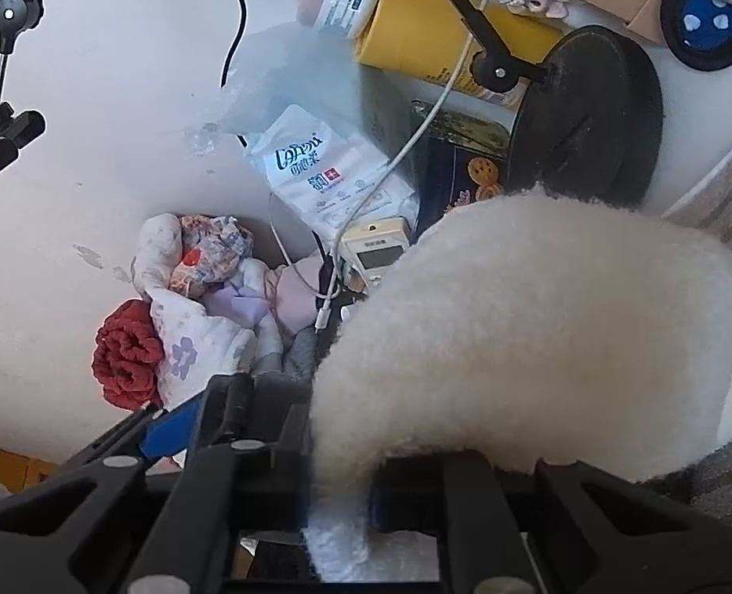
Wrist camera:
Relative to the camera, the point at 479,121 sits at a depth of 502 mm.
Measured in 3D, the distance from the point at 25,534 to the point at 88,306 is 1152 mm.
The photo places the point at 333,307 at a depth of 567 mm.
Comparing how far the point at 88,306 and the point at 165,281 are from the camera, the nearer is the point at 165,281.
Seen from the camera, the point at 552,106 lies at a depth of 373 mm.
